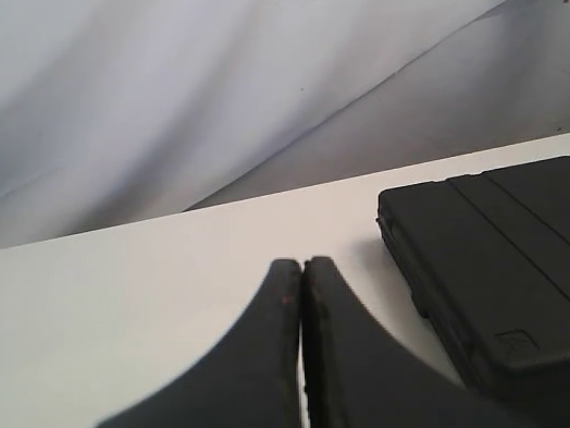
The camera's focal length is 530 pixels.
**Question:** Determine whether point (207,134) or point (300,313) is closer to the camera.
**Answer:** Between point (207,134) and point (300,313), the lens is nearest to point (300,313).

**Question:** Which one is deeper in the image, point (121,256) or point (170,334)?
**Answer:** Of point (170,334) and point (121,256), the more distant from the viewpoint is point (121,256).

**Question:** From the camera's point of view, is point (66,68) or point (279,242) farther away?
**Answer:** Comparing point (66,68) and point (279,242), the more distant object is point (66,68).

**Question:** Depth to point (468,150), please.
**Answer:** Relative to the camera, point (468,150) sits at a depth of 42 in.

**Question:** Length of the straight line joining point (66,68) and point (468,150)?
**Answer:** In the real scene, point (66,68) and point (468,150) are separated by 30 in, point to point.

